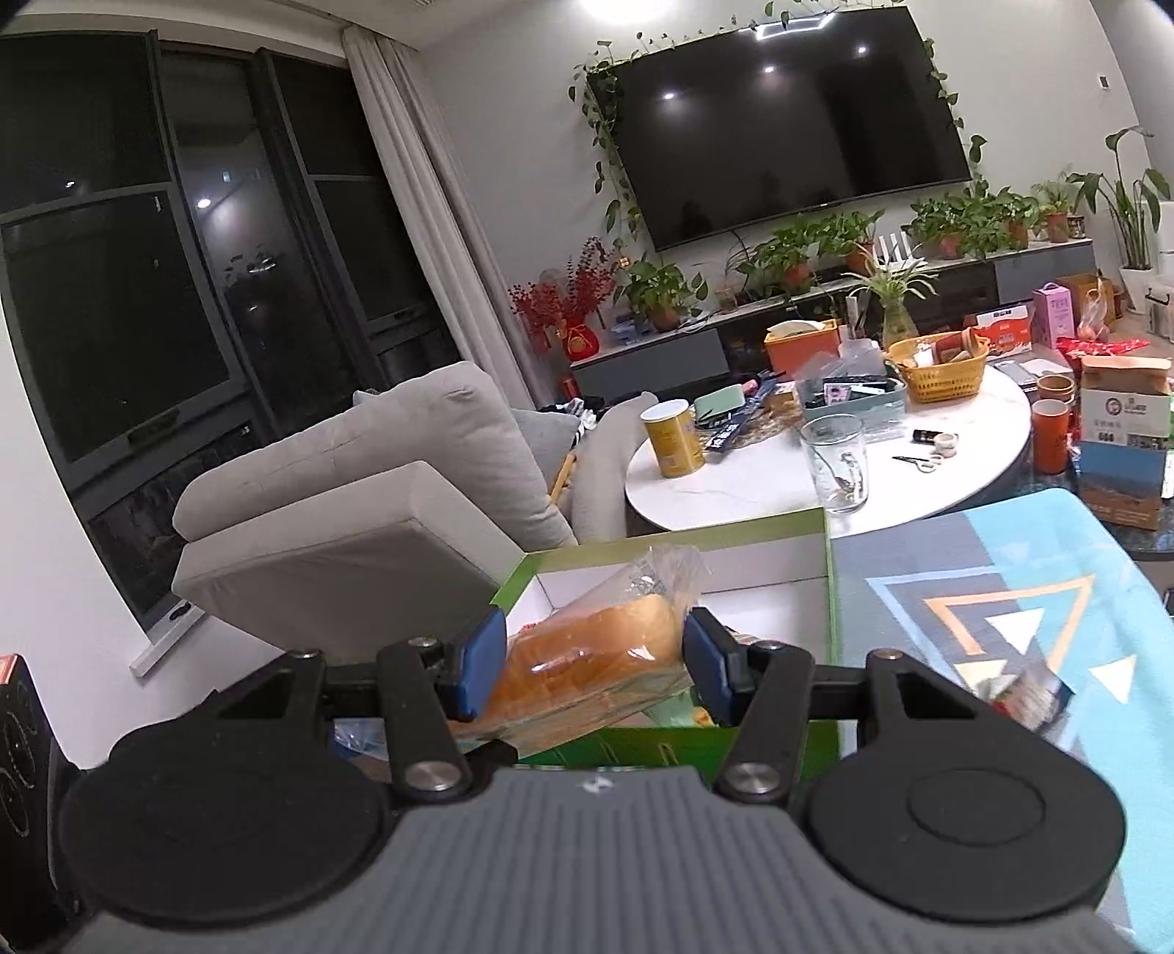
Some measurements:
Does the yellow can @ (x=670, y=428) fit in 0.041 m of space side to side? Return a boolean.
false
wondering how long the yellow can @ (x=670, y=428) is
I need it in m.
0.128 m
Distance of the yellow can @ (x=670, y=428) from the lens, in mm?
906 mm
